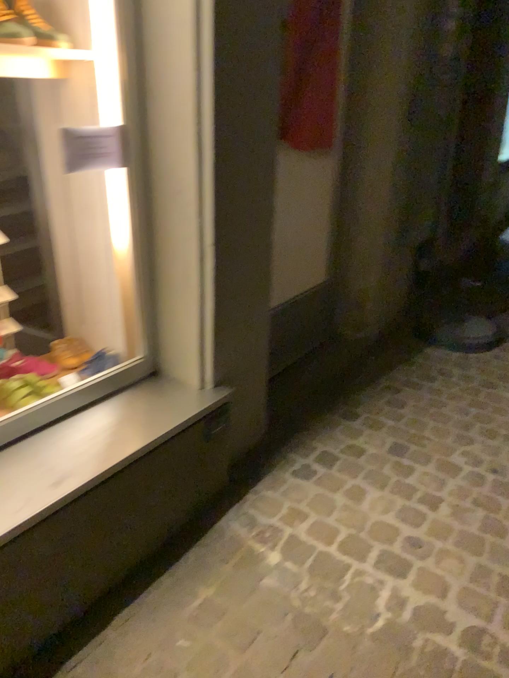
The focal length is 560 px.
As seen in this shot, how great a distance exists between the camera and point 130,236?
5.99 ft

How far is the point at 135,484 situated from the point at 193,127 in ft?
3.39

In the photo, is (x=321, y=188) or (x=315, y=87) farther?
(x=321, y=188)

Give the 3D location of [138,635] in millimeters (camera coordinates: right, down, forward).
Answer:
(-306, 806, 1482)

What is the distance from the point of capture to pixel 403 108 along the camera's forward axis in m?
2.71

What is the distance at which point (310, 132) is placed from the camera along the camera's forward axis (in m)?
1.83

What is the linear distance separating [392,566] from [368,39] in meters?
2.29

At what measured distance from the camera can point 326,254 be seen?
2994mm

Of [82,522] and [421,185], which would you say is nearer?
[82,522]

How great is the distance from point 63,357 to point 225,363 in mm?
559

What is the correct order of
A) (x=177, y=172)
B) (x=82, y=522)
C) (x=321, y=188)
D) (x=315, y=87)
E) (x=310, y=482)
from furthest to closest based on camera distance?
(x=321, y=188)
(x=310, y=482)
(x=315, y=87)
(x=177, y=172)
(x=82, y=522)

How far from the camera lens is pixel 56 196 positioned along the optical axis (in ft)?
6.56

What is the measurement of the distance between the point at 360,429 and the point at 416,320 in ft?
3.86

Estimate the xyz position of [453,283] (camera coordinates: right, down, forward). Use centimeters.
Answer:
(127, -31, 357)

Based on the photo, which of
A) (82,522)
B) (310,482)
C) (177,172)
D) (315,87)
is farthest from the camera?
(310,482)

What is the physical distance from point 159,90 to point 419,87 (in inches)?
64.0

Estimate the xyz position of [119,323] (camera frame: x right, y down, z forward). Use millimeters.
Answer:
(-477, -30, 1992)

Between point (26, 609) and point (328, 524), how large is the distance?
3.05 ft

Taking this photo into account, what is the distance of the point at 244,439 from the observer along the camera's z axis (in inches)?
84.6

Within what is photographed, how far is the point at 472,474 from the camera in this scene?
2045 millimetres

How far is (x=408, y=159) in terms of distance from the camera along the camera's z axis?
281 cm

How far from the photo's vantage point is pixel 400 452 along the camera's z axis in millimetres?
2189

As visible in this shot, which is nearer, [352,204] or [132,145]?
[132,145]
